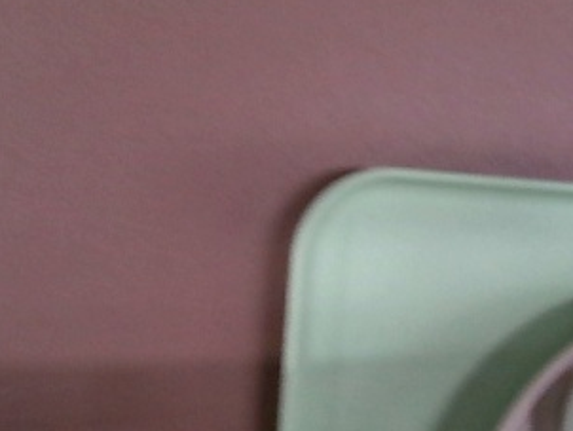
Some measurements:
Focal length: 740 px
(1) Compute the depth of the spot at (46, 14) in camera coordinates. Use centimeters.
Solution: 24 centimeters.
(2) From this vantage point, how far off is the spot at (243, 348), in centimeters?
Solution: 26 centimeters.
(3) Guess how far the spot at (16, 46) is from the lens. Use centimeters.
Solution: 24 centimeters.
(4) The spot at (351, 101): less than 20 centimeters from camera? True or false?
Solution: False.
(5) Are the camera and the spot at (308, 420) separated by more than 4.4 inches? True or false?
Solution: True.
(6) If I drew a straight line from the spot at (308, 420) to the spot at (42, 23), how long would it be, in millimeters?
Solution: 163 millimeters.
